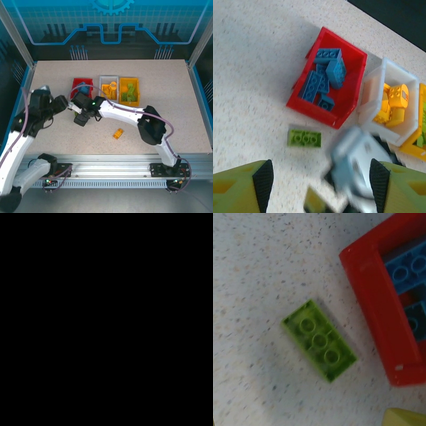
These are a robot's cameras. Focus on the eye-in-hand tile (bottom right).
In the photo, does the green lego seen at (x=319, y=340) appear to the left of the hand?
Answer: No.
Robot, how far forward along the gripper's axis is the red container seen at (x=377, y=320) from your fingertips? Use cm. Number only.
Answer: 8.6
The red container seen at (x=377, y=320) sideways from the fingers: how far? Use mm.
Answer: 64 right
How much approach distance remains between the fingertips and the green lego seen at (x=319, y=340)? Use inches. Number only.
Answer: 3.3
